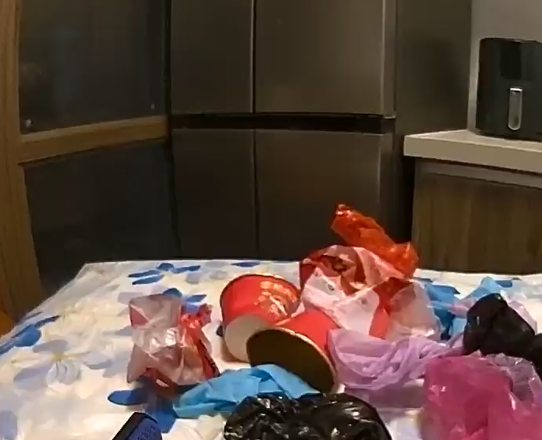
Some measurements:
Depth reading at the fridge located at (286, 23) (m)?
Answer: 1.100 m
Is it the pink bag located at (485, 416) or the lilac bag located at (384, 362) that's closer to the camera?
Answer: The pink bag
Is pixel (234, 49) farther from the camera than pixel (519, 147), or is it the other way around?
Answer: Pixel (234, 49)
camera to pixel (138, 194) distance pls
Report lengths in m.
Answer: 1.474 m
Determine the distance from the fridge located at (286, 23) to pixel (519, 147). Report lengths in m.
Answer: 0.627 m
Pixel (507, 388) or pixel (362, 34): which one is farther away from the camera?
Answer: Pixel (362, 34)
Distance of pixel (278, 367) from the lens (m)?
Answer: 0.359 m
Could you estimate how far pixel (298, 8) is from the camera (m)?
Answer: 1.069 m
